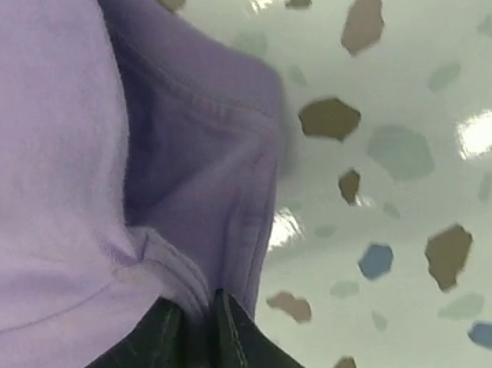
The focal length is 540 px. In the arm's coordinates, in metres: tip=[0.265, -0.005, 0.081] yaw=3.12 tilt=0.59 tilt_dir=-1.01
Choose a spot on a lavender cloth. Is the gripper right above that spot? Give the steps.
Lavender cloth: at (4, 148)
Where the gripper would land: (197, 296)
Offset right in the picture ≈ -0.124 m
Offset up in the picture ≈ 0.013 m
Picture right, in the arm's axes = (cos(yaw), sin(yaw)) = (cos(3.12), sin(3.12)) = (-1.000, 0.022)
Picture up, in the arm's axes = (-sin(yaw), cos(yaw)) = (-0.022, -1.000)
Move = offset right × picture right + offset up × picture up = -0.124 × (-1.000, 0.022) + 0.013 × (-0.022, -1.000) = (0.124, -0.016) m
New position = tip + move = (0.265, -0.005) + (0.124, -0.016) = (0.389, -0.021) m
Distance to move = √(0.124² + (-0.016)²) = 0.125 m
Lined up (within 0.02 m)? 0.125 ≥ 0.02, so no
